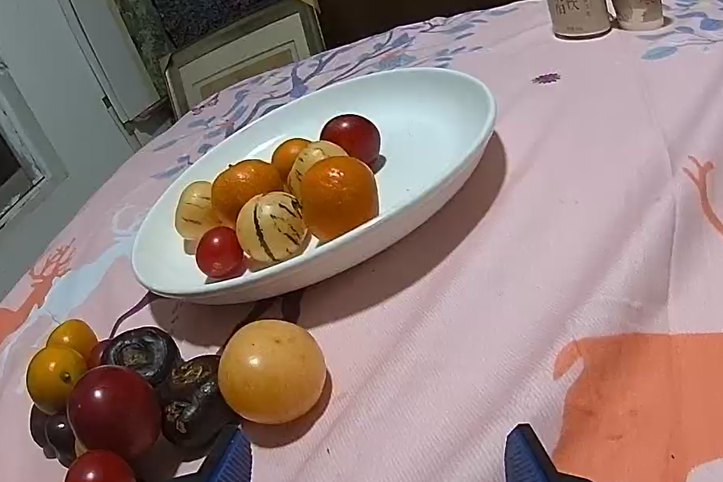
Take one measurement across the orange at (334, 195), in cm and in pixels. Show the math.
Physical span ≈ 3.8 cm
Endpoints: (302, 210), (374, 177)
Span in pixels = √((374 − 302)² + (210 − 177)²) = 79 px
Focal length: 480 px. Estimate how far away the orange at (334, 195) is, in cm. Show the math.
Depth = focal length × physical span ÷ span in pixels = 480 × 3.8 ÷ 79 = 23.1 cm
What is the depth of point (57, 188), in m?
1.238
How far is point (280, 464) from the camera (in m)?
0.173
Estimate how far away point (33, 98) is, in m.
1.107
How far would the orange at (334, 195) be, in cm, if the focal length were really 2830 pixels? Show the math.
Depth = focal length × physical span ÷ span in pixels = 2830 × 3.8 ÷ 79 = 136.1 cm
